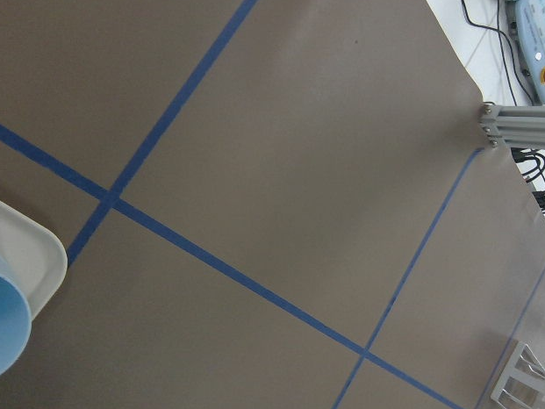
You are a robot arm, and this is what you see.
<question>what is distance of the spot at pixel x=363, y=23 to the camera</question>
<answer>~44.9 cm</answer>
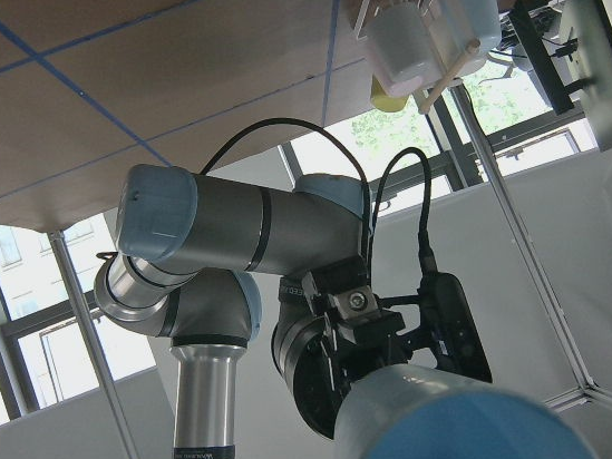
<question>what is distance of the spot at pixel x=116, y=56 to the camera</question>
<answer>~68.3 cm</answer>
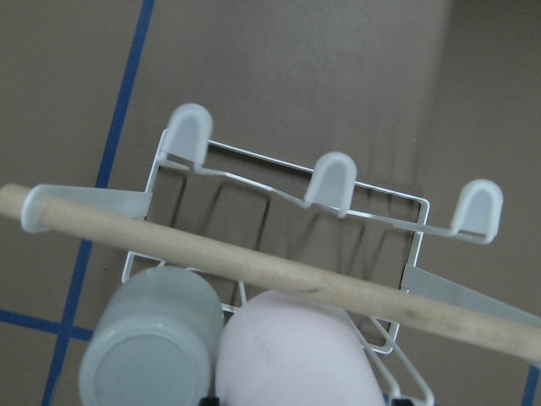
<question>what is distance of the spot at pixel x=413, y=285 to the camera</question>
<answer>~30.4 cm</answer>
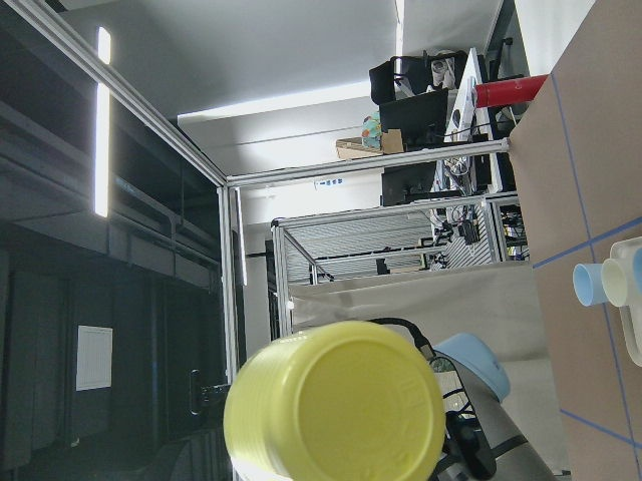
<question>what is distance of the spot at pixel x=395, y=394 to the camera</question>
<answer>~14.4 cm</answer>
